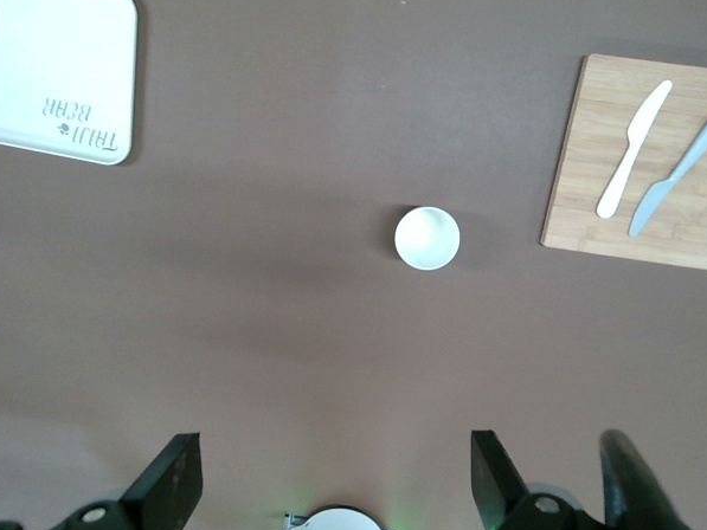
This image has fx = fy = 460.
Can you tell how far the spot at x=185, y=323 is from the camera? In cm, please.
68.7 cm
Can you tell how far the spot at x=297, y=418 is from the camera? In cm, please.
71.3 cm
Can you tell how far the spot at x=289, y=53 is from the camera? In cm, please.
57.9 cm
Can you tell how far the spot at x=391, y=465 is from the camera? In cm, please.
72.1 cm
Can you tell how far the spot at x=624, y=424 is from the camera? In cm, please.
66.9 cm
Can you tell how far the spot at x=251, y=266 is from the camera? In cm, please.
65.6 cm
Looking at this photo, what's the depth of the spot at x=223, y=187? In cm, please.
63.0 cm
